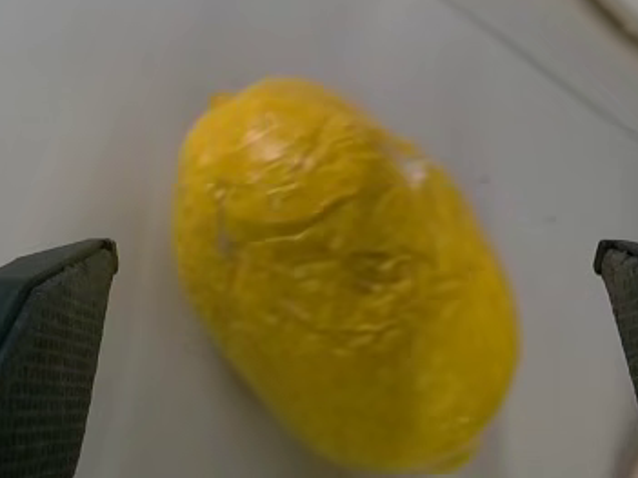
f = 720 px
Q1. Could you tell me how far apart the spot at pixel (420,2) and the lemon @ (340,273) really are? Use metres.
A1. 0.141

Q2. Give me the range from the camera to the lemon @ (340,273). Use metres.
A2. 0.119

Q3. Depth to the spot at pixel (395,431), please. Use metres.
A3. 0.122

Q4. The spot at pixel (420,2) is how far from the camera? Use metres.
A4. 0.230

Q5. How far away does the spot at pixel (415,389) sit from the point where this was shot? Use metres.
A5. 0.121

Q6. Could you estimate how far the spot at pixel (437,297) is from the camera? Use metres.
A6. 0.123

